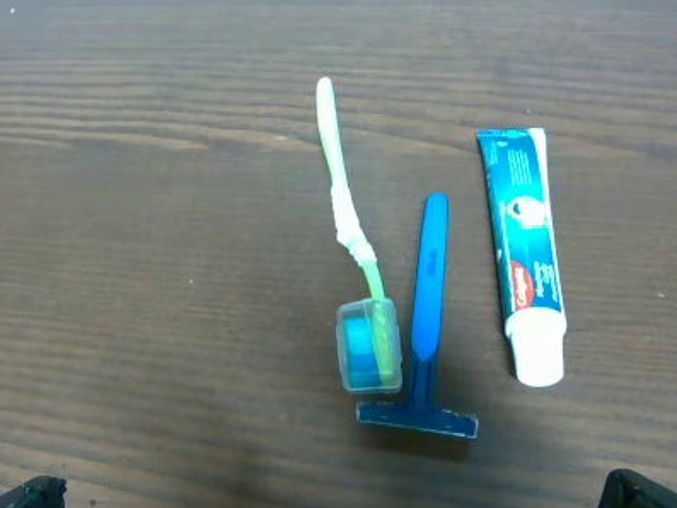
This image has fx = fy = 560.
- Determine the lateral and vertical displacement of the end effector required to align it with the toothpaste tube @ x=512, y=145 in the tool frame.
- Translate 8.9 centimetres to the right and 2.7 centimetres up.
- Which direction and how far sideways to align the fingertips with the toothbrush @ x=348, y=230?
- 1.3 centimetres to the right to line up with the toothbrush @ x=348, y=230.
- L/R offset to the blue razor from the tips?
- 3.3 centimetres to the right.
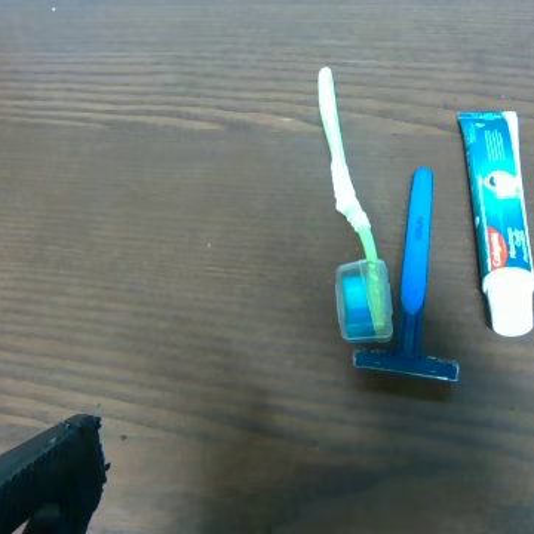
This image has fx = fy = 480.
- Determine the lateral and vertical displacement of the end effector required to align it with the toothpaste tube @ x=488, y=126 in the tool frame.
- Translate 8.9 centimetres to the right and 2.7 centimetres up.
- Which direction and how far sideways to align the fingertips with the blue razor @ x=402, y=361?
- 3.3 centimetres to the right to line up with the blue razor.
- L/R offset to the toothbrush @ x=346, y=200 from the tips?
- 1.3 centimetres to the right.
